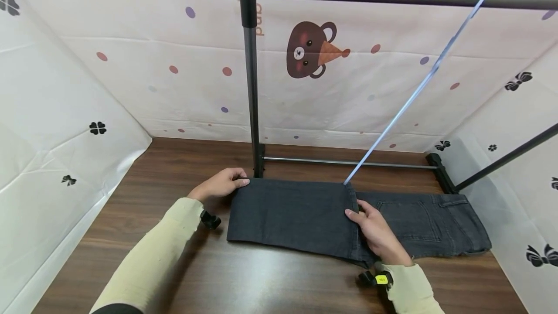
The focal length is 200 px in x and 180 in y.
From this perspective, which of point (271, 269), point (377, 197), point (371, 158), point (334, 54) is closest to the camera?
point (334, 54)

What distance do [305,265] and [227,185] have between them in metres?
0.270

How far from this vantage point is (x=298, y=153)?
676 mm

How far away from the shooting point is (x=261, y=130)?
643mm

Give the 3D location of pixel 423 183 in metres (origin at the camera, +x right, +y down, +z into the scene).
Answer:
(0.445, 0.094, 0.617)

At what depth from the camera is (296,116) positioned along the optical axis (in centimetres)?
56.9

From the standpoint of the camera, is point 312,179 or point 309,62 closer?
point 309,62

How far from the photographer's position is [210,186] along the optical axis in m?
0.457

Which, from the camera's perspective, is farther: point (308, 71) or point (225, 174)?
point (225, 174)

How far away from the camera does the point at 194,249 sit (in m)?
0.490

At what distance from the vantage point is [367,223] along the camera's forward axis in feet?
1.391

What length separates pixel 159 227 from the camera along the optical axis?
0.383 m

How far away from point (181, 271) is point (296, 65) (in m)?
0.566

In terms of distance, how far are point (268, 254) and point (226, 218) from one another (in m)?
0.154

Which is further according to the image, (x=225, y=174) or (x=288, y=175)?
(x=288, y=175)

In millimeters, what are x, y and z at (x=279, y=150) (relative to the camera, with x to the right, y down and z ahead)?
(5, -18, 676)

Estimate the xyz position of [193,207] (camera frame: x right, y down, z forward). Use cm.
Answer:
(-17.4, 11.9, 41.4)

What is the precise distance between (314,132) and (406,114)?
255 mm

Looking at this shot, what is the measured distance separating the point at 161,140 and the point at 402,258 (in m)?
0.770

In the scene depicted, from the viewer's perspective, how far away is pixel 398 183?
0.622 metres

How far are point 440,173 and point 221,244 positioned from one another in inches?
26.61

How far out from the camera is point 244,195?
0.511 m

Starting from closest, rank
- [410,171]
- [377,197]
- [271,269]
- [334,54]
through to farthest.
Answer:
[334,54] → [271,269] → [377,197] → [410,171]
